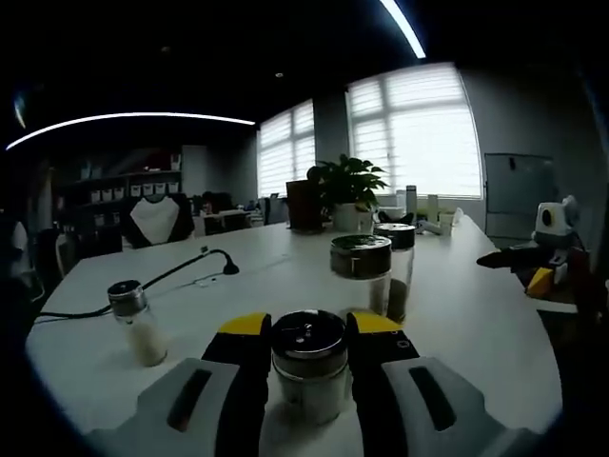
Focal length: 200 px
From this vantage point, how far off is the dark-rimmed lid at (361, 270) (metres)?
0.149 metres

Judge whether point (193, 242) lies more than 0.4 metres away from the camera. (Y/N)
Y

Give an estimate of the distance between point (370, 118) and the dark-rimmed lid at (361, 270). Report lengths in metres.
2.720 metres

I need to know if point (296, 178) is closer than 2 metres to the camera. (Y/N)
N

